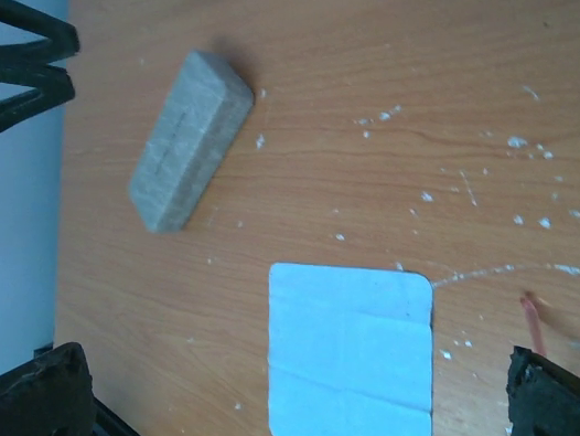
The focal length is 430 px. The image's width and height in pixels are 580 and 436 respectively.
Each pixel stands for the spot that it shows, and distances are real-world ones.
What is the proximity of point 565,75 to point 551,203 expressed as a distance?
0.06 metres

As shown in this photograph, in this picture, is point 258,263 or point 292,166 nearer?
point 292,166

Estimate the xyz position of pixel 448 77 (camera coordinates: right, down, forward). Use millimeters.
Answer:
(91, -80, 245)

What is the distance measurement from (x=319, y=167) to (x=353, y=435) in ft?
0.61

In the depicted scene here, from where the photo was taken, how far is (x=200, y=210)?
0.40 metres

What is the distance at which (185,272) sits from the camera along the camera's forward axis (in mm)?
419

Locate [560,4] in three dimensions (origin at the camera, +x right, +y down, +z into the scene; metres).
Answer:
(0.133, -0.104, 0.208)

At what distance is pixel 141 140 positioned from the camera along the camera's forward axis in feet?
1.56

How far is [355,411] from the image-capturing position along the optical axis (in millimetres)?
287

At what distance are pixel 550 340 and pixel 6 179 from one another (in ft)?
2.36

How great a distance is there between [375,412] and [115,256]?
36.6 centimetres

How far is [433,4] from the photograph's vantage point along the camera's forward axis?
251mm

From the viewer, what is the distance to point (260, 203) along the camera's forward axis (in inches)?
13.72

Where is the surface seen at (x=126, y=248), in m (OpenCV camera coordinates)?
(-0.189, 0.036, 0.499)

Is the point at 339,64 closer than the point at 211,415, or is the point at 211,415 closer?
the point at 339,64

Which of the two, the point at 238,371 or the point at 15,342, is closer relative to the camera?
the point at 238,371

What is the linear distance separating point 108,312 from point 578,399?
0.54 meters

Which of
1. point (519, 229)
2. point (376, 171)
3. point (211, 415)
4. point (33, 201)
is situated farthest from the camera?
point (33, 201)

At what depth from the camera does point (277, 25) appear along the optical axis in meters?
0.34

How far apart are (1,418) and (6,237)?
0.70m

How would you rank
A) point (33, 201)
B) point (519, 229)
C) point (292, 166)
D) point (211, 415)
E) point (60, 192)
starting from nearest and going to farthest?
point (519, 229) → point (292, 166) → point (211, 415) → point (60, 192) → point (33, 201)

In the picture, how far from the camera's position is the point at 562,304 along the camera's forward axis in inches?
8.12

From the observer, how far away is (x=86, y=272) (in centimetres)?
57.3
